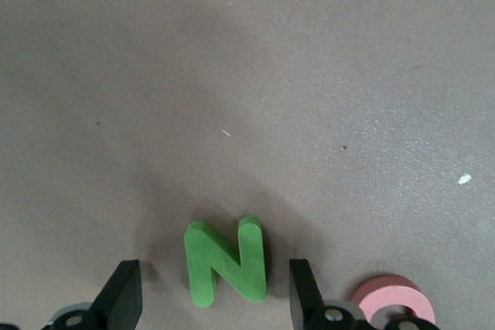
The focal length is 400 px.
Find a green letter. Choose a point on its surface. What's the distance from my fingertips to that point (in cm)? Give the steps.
Where the fingertips would meet: pixel (214, 277), depth: about 16.4 cm
Green letter: pixel (209, 253), depth: about 15.1 cm
Ahead = object depth - fingertip depth = 15.1 - 16.4 = -1.3 cm
Right of the fingertips: about -0.1 cm
Down from the fingertips: about -1.4 cm
Distance = sqrt(ahead^2 + right^2 + down^2) = sqrt((-1.3)^2 + (-0.1)^2 + (-1.4)^2) = 1.9 cm
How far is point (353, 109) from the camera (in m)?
0.15
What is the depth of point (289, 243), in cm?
15.7
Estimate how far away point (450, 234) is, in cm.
15.5
